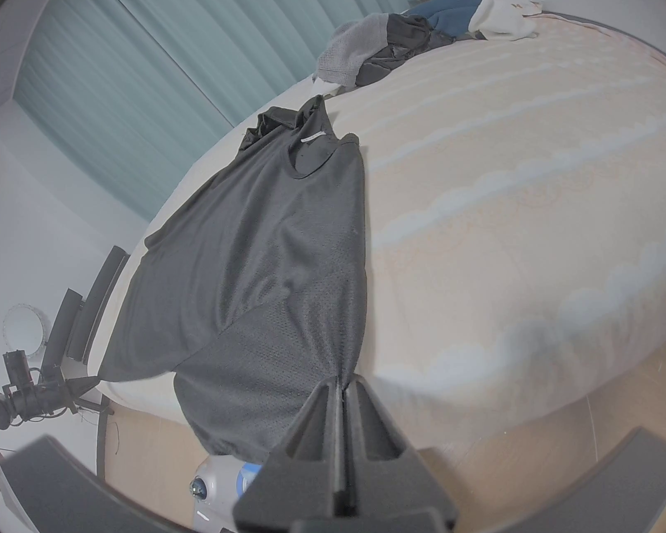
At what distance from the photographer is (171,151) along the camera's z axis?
1.45m

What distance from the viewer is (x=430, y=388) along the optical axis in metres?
0.07

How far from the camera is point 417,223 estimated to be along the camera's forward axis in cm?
11.1

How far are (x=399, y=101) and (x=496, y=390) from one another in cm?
28.5

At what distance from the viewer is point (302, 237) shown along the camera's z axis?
0.490ft

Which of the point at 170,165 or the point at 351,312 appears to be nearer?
the point at 351,312

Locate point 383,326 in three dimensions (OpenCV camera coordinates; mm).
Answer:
(23, 27, 93)

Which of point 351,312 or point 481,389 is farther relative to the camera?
point 351,312

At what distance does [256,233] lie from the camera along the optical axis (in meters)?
0.20

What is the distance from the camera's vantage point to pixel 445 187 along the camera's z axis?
0.11 metres

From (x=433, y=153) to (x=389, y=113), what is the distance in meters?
0.11

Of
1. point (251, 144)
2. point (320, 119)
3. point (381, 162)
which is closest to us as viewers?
point (381, 162)

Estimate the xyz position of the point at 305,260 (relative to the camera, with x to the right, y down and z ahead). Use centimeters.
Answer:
(-1.7, -0.4, 13.5)

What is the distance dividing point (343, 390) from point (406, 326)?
0.124ft

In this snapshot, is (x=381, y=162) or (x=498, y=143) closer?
(x=498, y=143)

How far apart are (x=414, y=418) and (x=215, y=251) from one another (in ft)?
0.78

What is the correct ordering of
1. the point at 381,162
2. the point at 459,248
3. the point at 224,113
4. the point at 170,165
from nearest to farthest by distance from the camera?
1. the point at 459,248
2. the point at 381,162
3. the point at 224,113
4. the point at 170,165

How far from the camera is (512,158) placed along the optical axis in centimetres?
9.7

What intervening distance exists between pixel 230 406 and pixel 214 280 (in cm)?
12.7

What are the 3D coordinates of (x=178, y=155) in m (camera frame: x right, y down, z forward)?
(-1.346, -0.967, 1.493)

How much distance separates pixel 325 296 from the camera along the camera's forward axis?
0.358 ft

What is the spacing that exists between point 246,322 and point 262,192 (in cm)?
15.6

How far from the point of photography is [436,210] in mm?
109
